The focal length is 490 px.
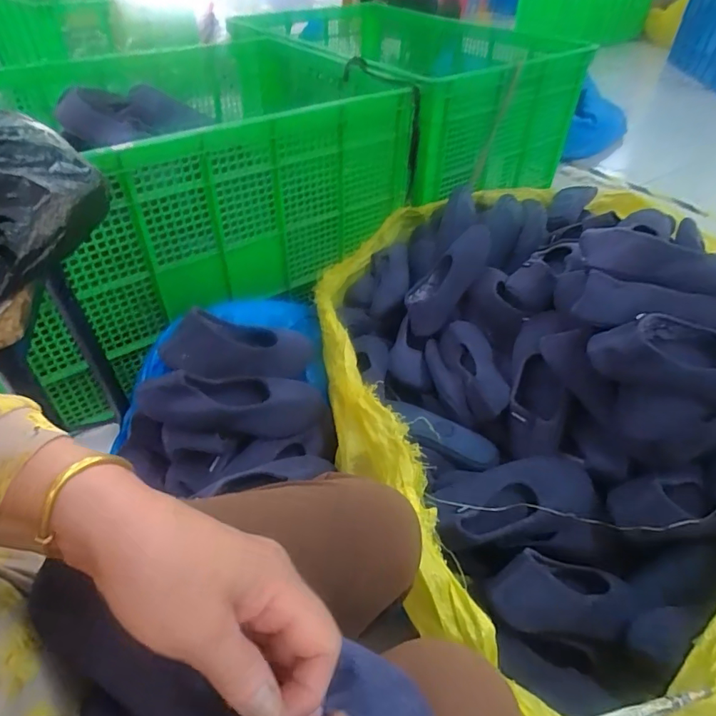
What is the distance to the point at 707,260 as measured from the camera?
0.68 meters

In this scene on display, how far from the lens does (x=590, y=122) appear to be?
227.3cm

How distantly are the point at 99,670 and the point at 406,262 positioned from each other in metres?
1.00

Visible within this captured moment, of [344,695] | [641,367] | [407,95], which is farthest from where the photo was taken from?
[407,95]

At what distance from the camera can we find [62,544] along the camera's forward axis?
230 millimetres

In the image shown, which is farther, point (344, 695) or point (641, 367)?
point (641, 367)

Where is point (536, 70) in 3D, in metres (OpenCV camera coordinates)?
(0.503, -0.808, 1.377)

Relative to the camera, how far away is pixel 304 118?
984mm

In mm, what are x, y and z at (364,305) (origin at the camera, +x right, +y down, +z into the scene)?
(17, -128, 1197)

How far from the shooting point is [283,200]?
3.469 feet

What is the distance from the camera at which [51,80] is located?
1.22 metres

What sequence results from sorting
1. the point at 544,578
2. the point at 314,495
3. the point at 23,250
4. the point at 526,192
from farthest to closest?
the point at 526,192
the point at 544,578
the point at 23,250
the point at 314,495

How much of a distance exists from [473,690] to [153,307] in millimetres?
908

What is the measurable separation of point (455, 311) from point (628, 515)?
0.49 metres

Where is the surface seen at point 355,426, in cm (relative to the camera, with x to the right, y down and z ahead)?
(-0.3, 9.5, 67.3)

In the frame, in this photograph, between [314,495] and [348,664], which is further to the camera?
[314,495]

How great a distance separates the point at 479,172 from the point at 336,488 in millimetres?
1222

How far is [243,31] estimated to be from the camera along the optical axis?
163.8 cm

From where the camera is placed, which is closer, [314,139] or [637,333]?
[637,333]

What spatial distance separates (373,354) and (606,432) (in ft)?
1.44

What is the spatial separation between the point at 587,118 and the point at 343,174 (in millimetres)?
1742

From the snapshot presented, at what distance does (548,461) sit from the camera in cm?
69.3

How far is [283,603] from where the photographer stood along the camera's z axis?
8.84 inches
